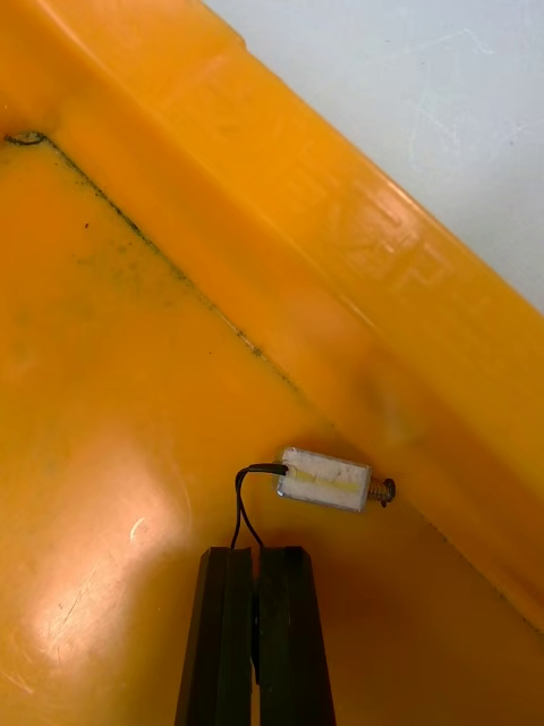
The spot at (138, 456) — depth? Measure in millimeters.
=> 113 mm from the camera.
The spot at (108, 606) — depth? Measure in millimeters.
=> 107 mm from the camera.
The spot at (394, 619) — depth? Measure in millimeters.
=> 105 mm from the camera.
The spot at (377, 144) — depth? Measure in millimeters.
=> 128 mm from the camera.
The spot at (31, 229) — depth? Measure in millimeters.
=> 124 mm from the camera.
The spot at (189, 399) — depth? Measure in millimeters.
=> 115 mm from the camera.
